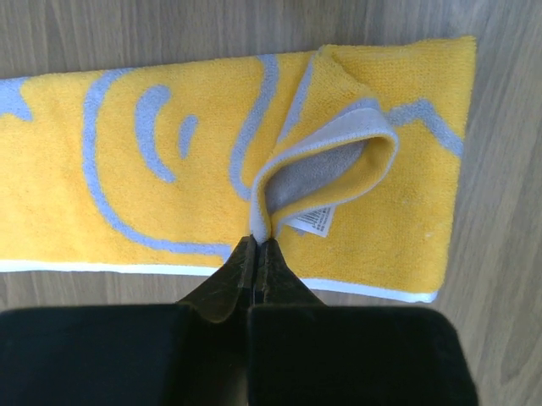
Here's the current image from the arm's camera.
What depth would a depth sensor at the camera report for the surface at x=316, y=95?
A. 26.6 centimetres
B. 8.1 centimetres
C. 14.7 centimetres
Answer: C
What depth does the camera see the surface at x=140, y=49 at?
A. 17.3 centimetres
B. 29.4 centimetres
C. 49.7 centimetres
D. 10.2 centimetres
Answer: A
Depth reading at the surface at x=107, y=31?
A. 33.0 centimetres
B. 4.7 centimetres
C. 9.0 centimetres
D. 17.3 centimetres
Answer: D
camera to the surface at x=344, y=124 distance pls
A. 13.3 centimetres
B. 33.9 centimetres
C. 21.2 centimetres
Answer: A
